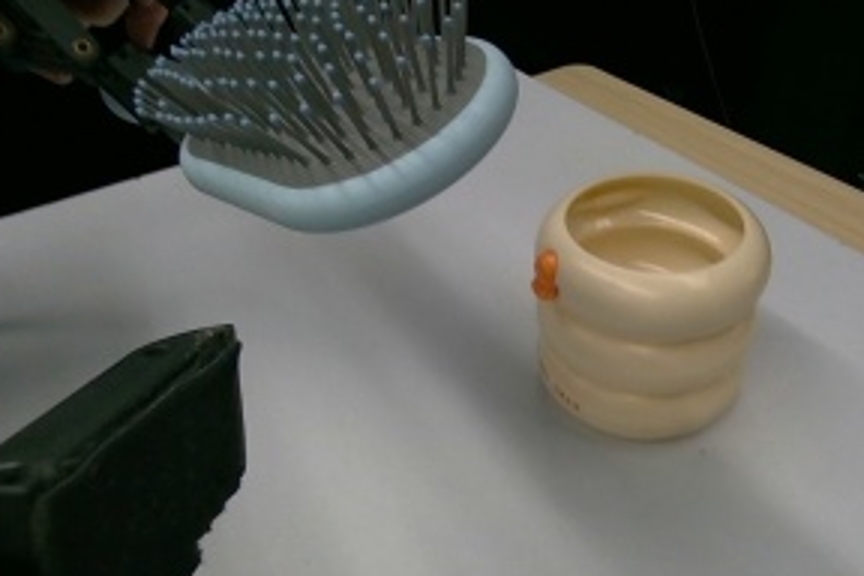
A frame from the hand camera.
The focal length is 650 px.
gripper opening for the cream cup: 9.6 cm
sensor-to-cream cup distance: 25.6 cm
